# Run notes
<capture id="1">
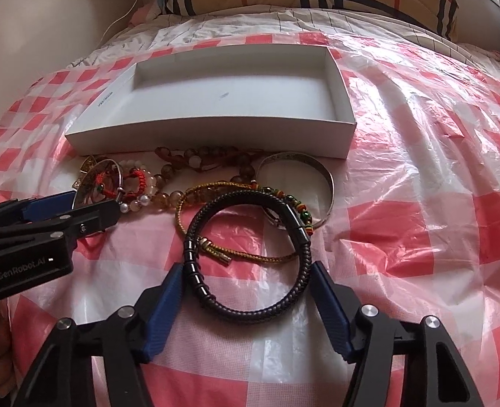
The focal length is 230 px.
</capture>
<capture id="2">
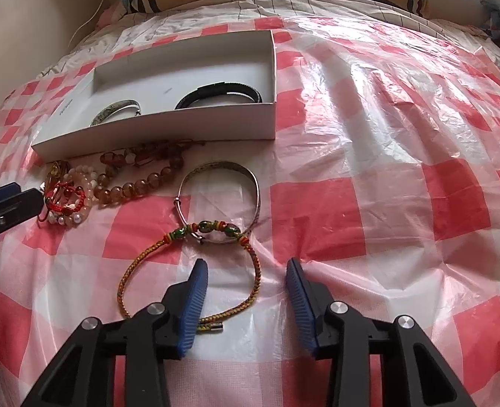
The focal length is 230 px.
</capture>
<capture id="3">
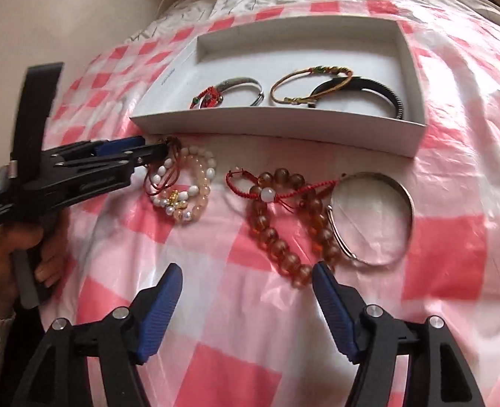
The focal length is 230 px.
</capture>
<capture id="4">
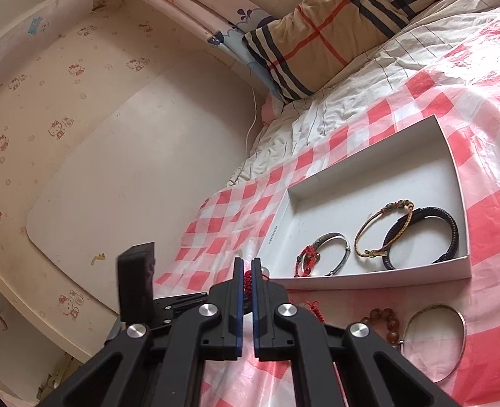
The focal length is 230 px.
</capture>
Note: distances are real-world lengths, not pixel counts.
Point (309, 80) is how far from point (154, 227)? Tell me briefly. Straight-line distance, point (154, 227) to point (309, 80): 83.3 cm.
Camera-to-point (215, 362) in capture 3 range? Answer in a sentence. Point (215, 362) in capture 3 appears at a camera distance of 10.6 cm.
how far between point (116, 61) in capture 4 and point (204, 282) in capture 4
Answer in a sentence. The Euclidean distance from point (116, 61) in capture 4 to point (204, 282) in capture 4 measures 116.9 cm.
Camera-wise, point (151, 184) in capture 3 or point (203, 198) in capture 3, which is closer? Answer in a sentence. Weighing point (151, 184) in capture 3 against point (203, 198) in capture 3 for camera distance, the nearer is point (203, 198) in capture 3.
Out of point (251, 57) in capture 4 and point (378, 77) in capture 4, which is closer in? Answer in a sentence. Of point (251, 57) in capture 4 and point (378, 77) in capture 4, the one in front from the camera's view is point (378, 77) in capture 4.
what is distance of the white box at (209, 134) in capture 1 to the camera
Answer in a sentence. The z-distance from the camera to the white box at (209, 134) in capture 1 is 17.1 cm.
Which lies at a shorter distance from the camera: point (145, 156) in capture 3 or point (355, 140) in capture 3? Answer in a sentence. Checking point (145, 156) in capture 3 against point (355, 140) in capture 3, the one with less depth is point (355, 140) in capture 3.
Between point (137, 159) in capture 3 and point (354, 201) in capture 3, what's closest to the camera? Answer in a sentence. For point (137, 159) in capture 3 versus point (354, 201) in capture 3, closer to the camera is point (354, 201) in capture 3.
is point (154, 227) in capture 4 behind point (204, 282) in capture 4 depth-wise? Yes.
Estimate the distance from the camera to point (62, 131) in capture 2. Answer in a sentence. The z-distance from the camera to point (62, 131) in capture 2 is 22.9 cm.
